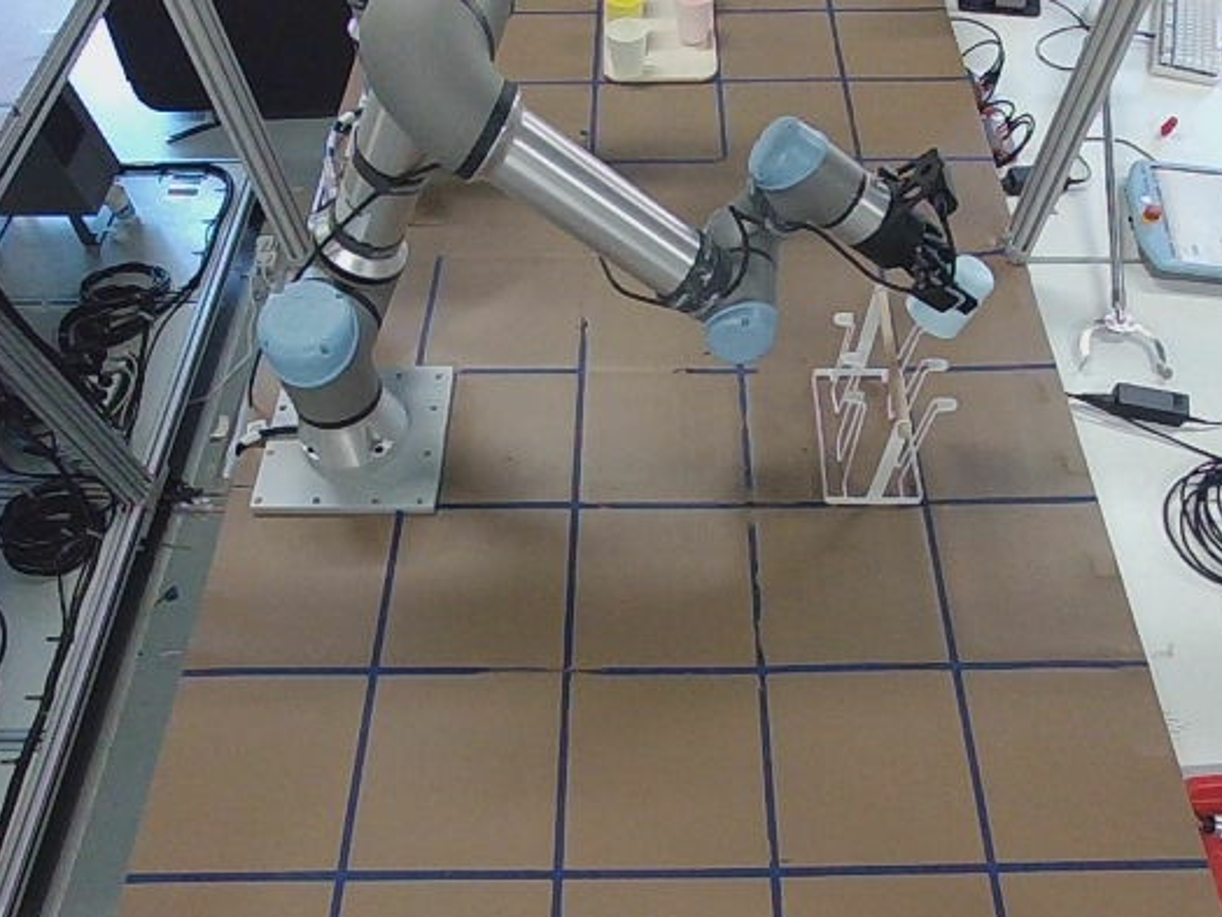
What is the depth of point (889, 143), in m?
1.560
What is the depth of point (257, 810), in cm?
97.9
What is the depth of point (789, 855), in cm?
95.1
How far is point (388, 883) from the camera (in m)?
0.942
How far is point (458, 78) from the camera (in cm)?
73.8
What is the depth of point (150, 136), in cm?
282.0
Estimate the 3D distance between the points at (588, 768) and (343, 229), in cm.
70.7
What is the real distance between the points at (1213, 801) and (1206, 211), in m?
1.074
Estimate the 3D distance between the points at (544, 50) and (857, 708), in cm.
143.3
